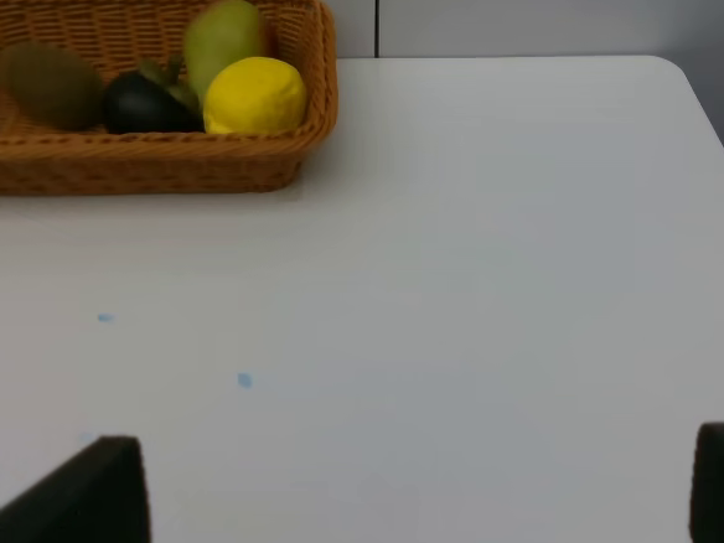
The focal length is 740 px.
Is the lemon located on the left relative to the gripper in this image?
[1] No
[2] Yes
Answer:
[2]
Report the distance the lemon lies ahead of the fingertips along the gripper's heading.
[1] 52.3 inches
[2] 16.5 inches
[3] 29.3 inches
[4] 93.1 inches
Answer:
[2]
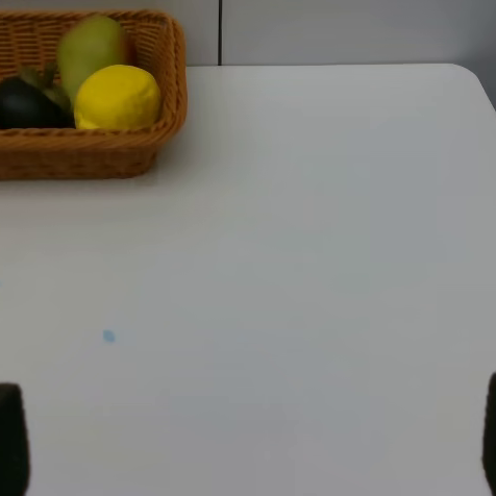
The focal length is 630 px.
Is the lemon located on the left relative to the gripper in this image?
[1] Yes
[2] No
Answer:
[1]
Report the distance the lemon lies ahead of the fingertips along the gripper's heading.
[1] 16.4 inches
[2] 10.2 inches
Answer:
[1]
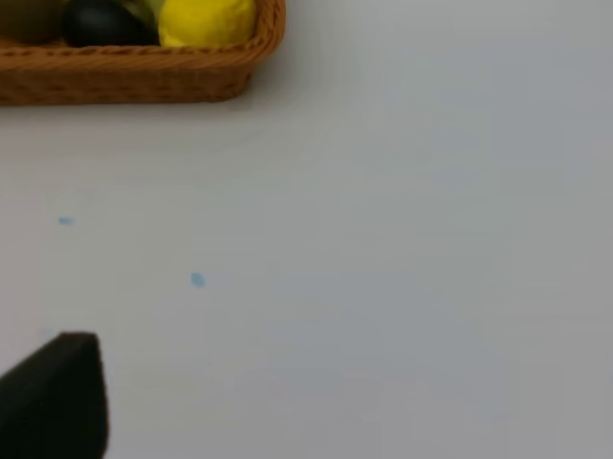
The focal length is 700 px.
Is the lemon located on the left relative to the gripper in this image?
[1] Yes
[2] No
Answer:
[1]
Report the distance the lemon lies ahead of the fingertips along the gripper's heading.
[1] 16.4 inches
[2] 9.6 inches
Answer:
[1]
